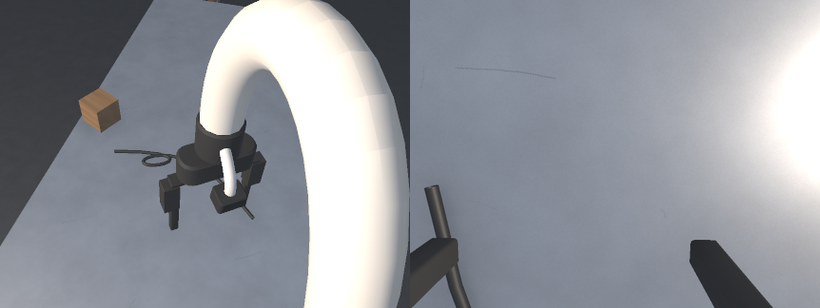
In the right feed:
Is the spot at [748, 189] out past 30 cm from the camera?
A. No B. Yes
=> A
